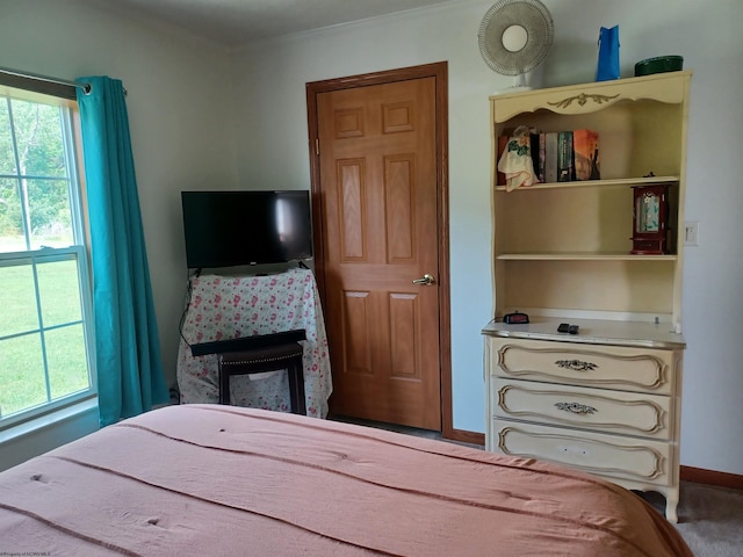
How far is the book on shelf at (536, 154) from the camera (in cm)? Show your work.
Opposite edges: (536, 132), (539, 181)
Actual size ≈ 23.0 cm
Size in the image = √((539 − 536)² + (181 − 132)²) = 49 px
Focal length ≈ 510 px
Distance from the camera = focal length × actual size ÷ size in the image = 510 × 23.0 ÷ 49 = 239.4 cm
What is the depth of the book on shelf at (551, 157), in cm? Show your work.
Opposite edges: (551, 132), (550, 182)
Actual size ≈ 23.4 cm
Size in the image = √((551 − 550)² + (182 − 132)²) = 50 px
Distance from the camera = focal length × actual size ÷ size in the image = 510 × 23.4 ÷ 50 = 238.7 cm
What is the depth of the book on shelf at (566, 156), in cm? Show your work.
Opposite edges: (565, 131), (565, 182)
Actual size ≈ 23.5 cm
Size in the image = 182 − 131 = 51 px
Distance from the camera = focal length × actual size ÷ size in the image = 510 × 23.5 ÷ 51 = 235.0 cm
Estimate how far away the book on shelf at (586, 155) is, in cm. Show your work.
Opposite edges: (584, 129), (585, 180)
Actual size ≈ 23.5 cm
Size in the image = √((585 − 584)² + (180 − 129)²) = 51 px
Distance from the camera = focal length × actual size ÷ size in the image = 510 × 23.5 ÷ 51 = 235.0 cm
